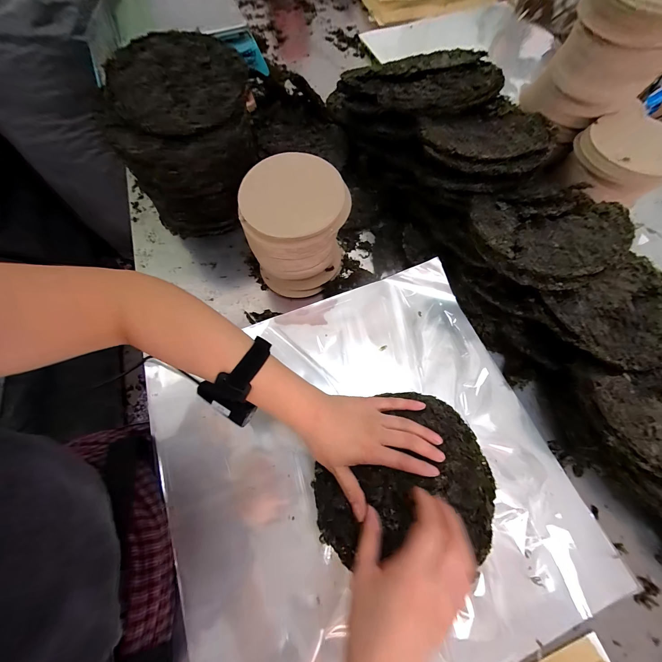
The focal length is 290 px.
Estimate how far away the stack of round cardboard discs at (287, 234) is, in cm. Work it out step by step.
Opposite edges: (294, 152), (294, 298)
Physical span ≈ 23.2 cm
Apparent span = 298 - 152 = 146 px
Depth = focal length · physical span / apparent span = 290 · 23.2 / 146 = 46.1 cm
